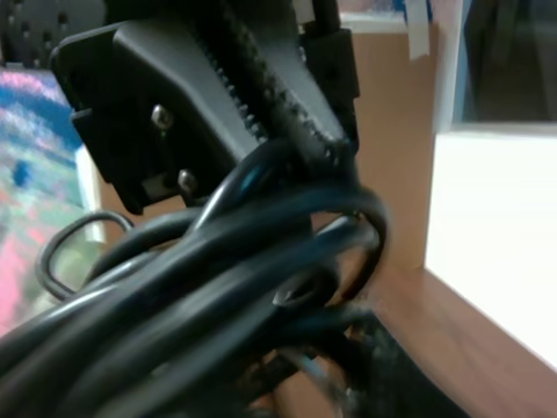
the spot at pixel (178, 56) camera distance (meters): 0.091
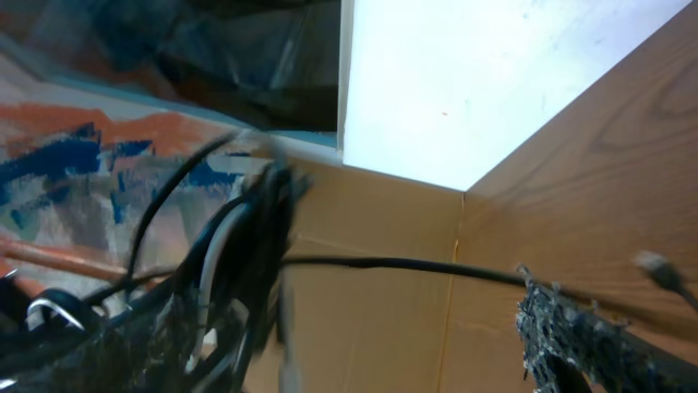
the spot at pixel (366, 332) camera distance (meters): 0.873
